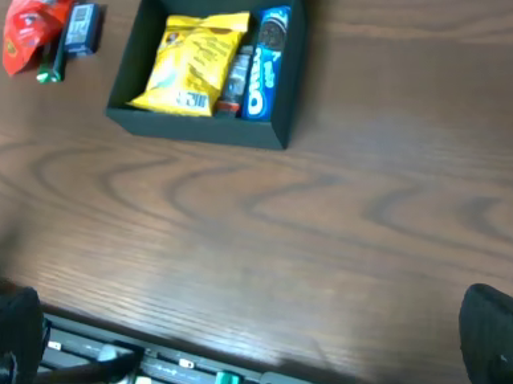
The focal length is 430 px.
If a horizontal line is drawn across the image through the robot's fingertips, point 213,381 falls below it.
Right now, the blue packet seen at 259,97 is 16 inches from the gripper tips.
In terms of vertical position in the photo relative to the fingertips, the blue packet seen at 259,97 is further up.
